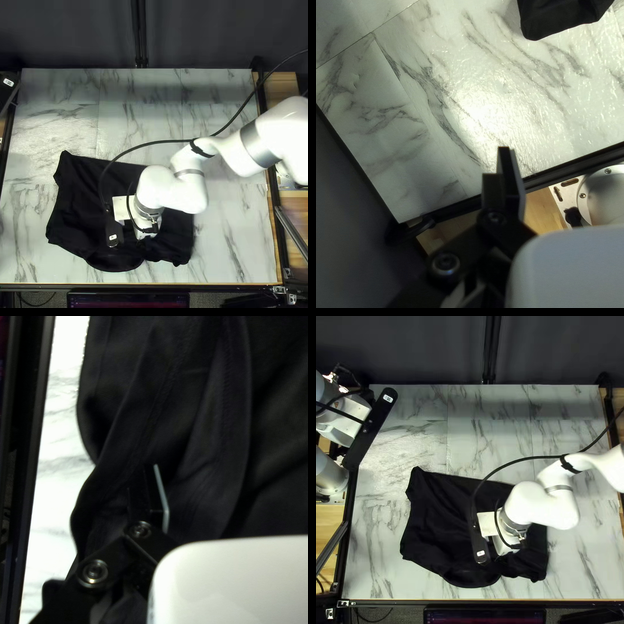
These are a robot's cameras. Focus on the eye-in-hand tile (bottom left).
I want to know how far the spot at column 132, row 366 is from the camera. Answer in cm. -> 20.5 cm.
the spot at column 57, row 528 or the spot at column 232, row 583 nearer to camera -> The spot at column 232, row 583.
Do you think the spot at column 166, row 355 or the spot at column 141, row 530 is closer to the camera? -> The spot at column 141, row 530.
